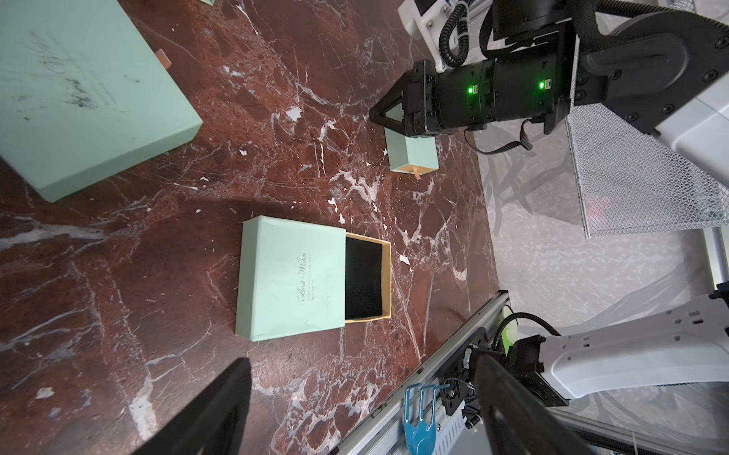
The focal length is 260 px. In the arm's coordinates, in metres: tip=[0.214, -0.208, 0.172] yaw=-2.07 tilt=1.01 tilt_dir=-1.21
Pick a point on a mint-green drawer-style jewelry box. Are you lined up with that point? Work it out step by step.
Mint-green drawer-style jewelry box: at (291, 291)
Going straight down, the gripper lands at: (217, 329)
Error right in the picture ≈ 0.043 m
Error up in the picture ≈ 0.027 m
Picture right, in the arm's axes = (cos(yaw), sin(yaw)) = (cos(-2.07), sin(-2.07)) = (-0.479, -0.878)
Picture up, in the arm's axes = (-sin(yaw), cos(yaw)) = (0.878, -0.479)
Move = error right × picture right + error up × picture up = 0.043 × (-0.479, -0.878) + 0.027 × (0.878, -0.479) = (0.003, -0.051) m
Goal = tip + move = (0.214, -0.208) + (0.003, -0.051) = (0.217, -0.259) m
Distance to move = √(0.003² + (-0.051)²) = 0.051 m
Lined up (within 0.02 m)? 0.051 ≥ 0.02, so no
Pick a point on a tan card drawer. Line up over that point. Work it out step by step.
Tan card drawer: at (388, 279)
Going straight down, the gripper lands at: (217, 329)
Error right in the picture ≈ 0.181 m
Error up in the picture ≈ 0.040 m
Picture right, in the arm's axes = (cos(yaw), sin(yaw)) = (cos(-2.07), sin(-2.07)) = (-0.479, -0.878)
Picture up, in the arm's axes = (-sin(yaw), cos(yaw)) = (0.878, -0.479)
Move = error right × picture right + error up × picture up = 0.181 × (-0.479, -0.878) + 0.040 × (0.878, -0.479) = (-0.052, -0.178) m
Goal = tip + move = (0.214, -0.208) + (-0.052, -0.178) = (0.162, -0.386) m
Distance to move = √((-0.052)² + (-0.178)²) = 0.185 m
Already lined up (within 0.02 m)? 0.185 ≥ 0.02, so no
